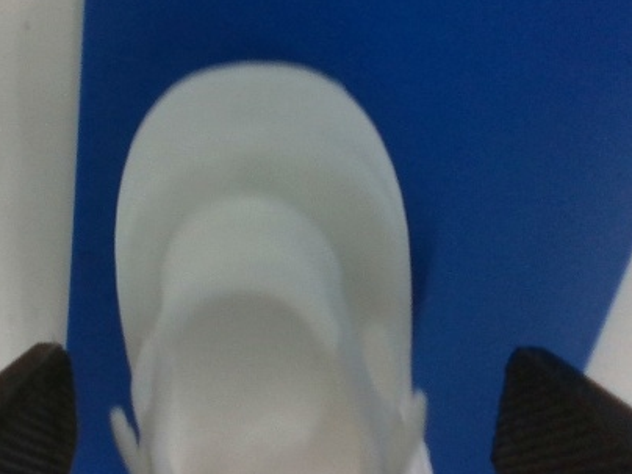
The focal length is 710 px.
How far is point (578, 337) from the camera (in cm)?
14.4
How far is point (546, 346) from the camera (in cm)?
14.6
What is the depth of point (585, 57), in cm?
12.5
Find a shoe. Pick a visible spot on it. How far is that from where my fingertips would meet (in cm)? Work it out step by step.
Where the fingertips would meet: at (278, 407), depth ≈ 11.9 cm
Shoe: at (269, 291), depth ≈ 13.0 cm
Forward = object depth - fingertip depth = 13.0 - 11.9 = 1.1 cm
Right of the fingertips ≈ -0.1 cm
Down from the fingertips ≈ -1.8 cm
Distance = sqrt(forward^2 + right^2 + down^2) = sqrt(1.1^2 + (-0.1)^2 + (-1.8)^2) = 2.1 cm
